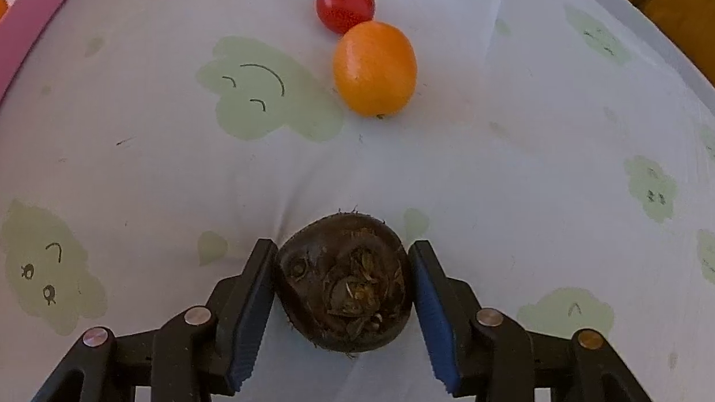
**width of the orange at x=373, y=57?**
About 0.032m.

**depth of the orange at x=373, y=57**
About 0.129m.

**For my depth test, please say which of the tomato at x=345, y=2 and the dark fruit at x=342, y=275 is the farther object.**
The tomato.

